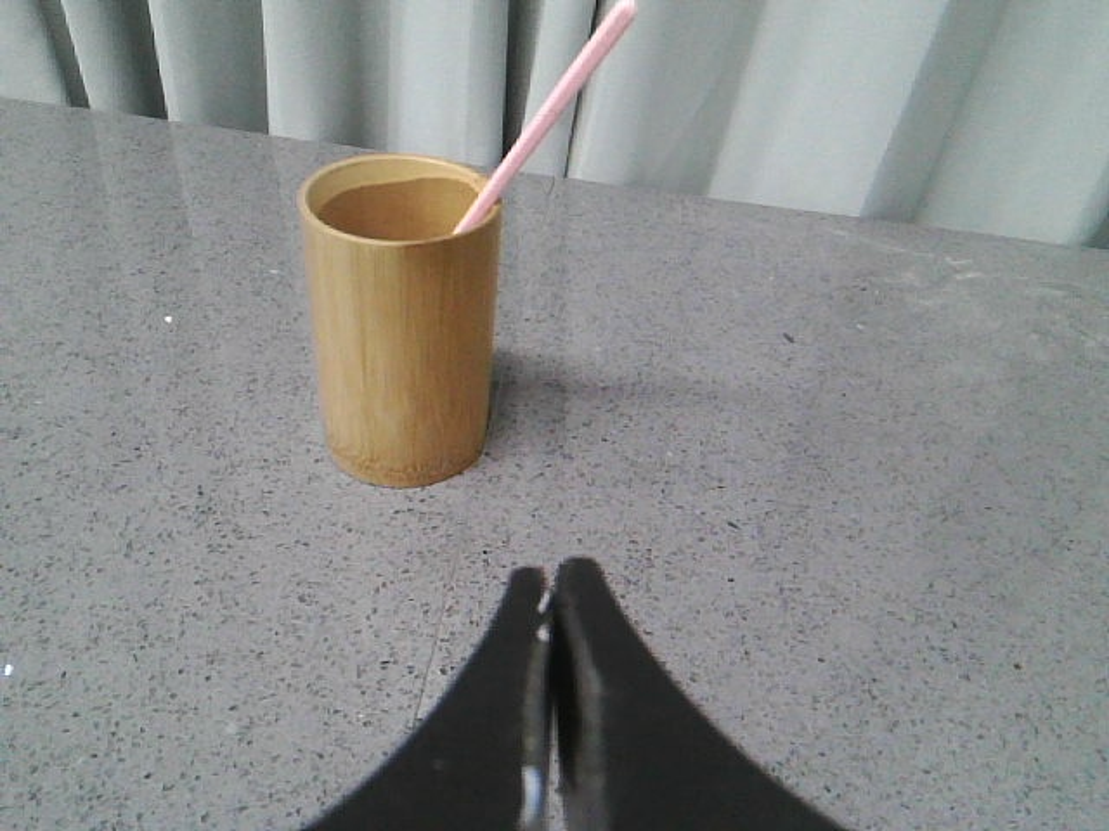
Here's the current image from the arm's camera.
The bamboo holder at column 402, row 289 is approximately 7.5 centimetres in width.
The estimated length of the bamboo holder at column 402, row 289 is 14.8 centimetres.
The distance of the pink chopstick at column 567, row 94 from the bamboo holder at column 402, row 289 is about 9.4 centimetres.
